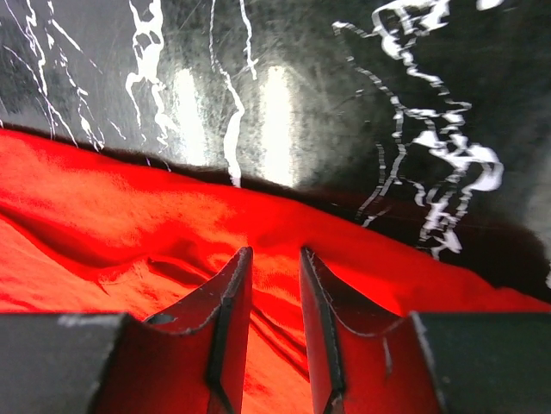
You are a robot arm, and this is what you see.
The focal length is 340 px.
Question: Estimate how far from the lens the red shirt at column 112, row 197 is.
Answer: 18.9cm.

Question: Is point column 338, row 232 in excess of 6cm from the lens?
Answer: Yes.

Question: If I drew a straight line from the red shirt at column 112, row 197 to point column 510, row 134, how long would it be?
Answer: 18.7cm.

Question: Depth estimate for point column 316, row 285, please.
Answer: 9.9cm.

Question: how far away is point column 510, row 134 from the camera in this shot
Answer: 10.6cm.

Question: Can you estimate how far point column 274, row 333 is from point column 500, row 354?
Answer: 16.2cm.

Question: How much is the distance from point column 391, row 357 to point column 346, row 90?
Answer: 10.1cm.

